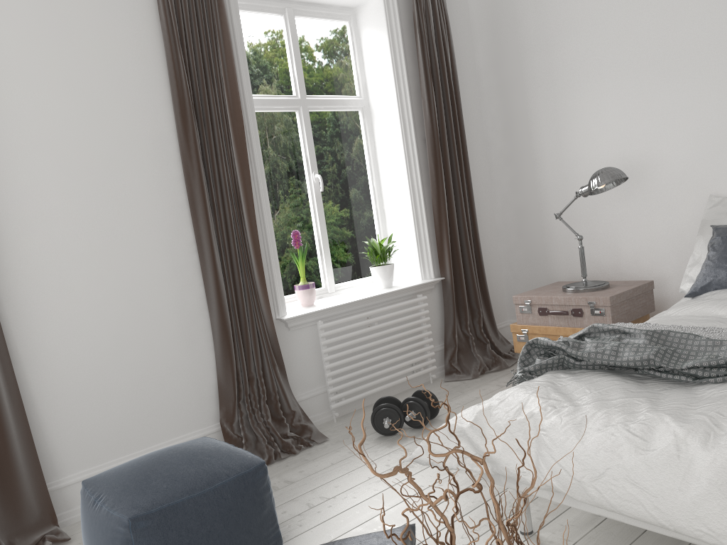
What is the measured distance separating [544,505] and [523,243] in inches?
101

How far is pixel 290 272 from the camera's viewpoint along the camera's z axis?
13.3ft

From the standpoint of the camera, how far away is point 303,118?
13.4ft

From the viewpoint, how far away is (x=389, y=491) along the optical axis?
8.86 ft

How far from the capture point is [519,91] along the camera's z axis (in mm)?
4460

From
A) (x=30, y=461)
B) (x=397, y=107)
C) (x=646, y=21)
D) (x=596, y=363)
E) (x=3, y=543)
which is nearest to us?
(x=596, y=363)

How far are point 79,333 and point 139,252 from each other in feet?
1.54

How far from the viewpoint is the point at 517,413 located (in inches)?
80.9

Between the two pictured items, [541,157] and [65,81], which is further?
[541,157]

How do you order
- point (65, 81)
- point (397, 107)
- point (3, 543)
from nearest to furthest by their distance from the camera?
point (3, 543)
point (65, 81)
point (397, 107)

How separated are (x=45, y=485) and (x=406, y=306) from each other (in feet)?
7.64

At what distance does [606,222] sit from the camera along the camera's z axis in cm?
412

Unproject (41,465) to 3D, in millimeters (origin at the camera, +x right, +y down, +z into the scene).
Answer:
(-1421, 851, 2780)

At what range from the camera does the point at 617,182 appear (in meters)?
3.62

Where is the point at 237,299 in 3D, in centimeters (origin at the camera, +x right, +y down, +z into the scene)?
(-67, 15, 336)

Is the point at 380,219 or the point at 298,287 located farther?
the point at 380,219

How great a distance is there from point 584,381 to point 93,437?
2.19 meters

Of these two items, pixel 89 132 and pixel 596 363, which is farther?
pixel 89 132

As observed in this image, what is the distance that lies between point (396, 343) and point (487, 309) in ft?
3.09

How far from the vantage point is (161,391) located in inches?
123

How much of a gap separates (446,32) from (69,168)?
270 centimetres

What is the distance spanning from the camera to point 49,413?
2803 mm

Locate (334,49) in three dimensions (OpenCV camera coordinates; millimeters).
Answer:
(-202, -1527, 4307)
